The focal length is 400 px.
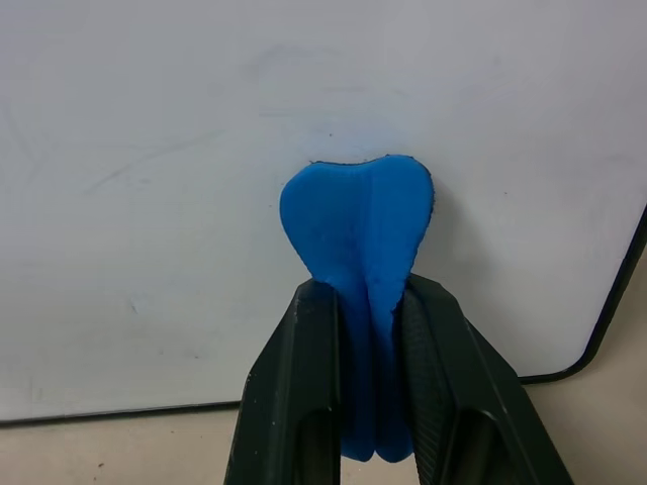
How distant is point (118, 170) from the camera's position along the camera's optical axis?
96 millimetres

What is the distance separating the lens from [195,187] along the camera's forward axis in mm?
99

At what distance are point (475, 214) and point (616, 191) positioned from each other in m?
0.034

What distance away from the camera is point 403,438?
0.082 meters

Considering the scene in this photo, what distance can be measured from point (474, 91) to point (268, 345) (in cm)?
7.0

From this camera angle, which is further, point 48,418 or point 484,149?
point 48,418

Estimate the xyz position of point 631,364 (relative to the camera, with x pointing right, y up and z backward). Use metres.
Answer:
(0.100, -0.039, -0.126)

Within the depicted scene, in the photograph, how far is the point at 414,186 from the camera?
8.3 centimetres

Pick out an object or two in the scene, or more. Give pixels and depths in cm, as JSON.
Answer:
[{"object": "eraser", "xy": [358, 243], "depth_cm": 8.7}]

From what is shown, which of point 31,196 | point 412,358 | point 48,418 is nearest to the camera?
point 412,358

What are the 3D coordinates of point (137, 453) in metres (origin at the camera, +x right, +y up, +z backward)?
(-0.064, -0.075, -0.141)

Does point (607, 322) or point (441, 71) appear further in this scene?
point (607, 322)

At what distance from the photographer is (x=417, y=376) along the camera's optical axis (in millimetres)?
74

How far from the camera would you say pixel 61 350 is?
0.125 meters

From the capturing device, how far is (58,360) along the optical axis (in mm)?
127

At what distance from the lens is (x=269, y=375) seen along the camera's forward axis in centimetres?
6.7

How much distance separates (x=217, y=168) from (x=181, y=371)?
0.071 m

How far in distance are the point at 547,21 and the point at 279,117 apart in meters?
0.059
